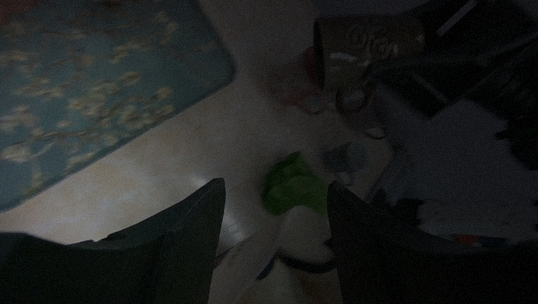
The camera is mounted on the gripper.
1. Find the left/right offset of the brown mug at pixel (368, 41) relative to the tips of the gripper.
76 millimeters to the right, roughly.
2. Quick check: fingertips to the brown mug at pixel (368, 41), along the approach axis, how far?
About 128 millimeters along the axis.
